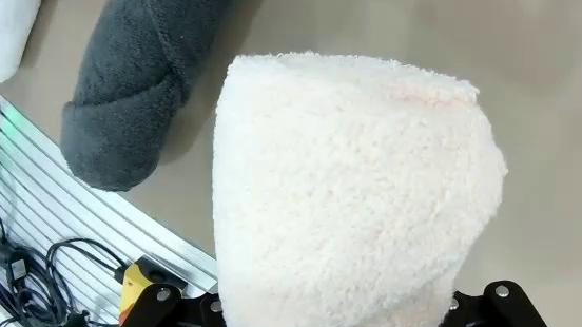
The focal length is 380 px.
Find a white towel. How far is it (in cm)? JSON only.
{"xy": [359, 173], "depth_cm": 8.0}
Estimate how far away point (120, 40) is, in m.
0.187
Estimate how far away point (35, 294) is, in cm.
52.6
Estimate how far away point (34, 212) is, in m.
0.485
